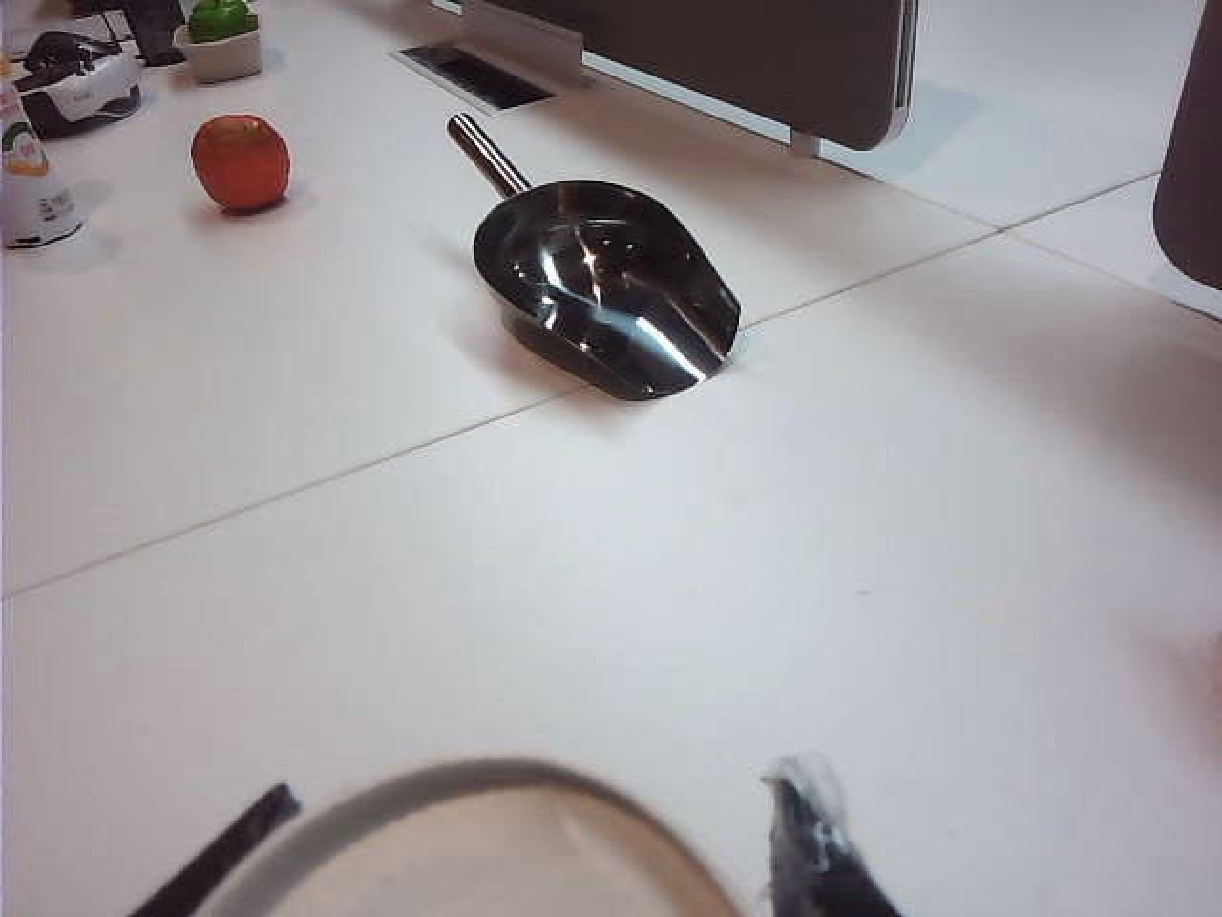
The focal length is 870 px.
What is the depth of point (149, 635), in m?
0.345
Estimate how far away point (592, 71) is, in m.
0.987
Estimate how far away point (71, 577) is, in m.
0.374
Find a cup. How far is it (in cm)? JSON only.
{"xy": [480, 849], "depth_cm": 26.3}
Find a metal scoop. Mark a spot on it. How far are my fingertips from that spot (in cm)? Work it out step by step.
Where the fingertips would meet: pixel (540, 794), depth: about 9.6 cm
Metal scoop: pixel (611, 287), depth: about 49.9 cm
Forward = object depth - fingertip depth = 49.9 - 9.6 = 40.3 cm
Right of the fingertips: about 0.3 cm
Down from the fingertips: about -13.4 cm
Distance = sqrt(forward^2 + right^2 + down^2) = sqrt(40.3^2 + 0.3^2 + (-13.4)^2) = 42.5 cm
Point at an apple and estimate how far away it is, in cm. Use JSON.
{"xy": [241, 161], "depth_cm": 65.2}
